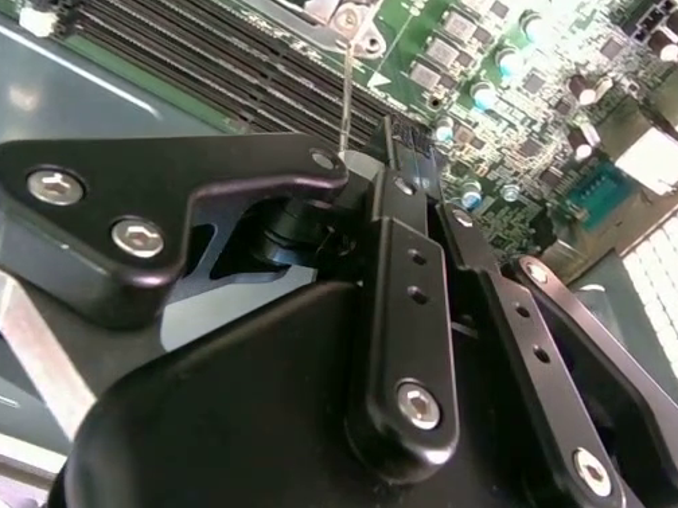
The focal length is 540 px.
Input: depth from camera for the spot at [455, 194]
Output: 233mm
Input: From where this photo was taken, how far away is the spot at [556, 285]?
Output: 130mm
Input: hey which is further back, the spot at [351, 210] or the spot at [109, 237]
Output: the spot at [351, 210]
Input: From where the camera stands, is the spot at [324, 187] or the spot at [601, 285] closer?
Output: the spot at [324, 187]
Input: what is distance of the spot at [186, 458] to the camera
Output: 58mm
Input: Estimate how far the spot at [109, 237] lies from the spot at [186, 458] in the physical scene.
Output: 32mm
